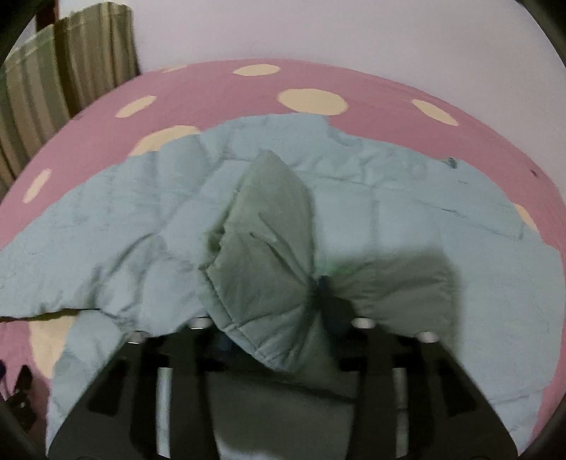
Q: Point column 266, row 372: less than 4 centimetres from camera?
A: no
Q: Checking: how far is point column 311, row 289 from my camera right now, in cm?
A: about 11.2 centimetres
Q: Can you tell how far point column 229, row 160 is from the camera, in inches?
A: about 6.8 inches
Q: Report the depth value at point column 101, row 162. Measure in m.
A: about 0.212 metres
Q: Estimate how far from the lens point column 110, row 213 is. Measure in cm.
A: about 13.7 centimetres
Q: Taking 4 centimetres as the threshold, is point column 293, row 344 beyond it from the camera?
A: yes
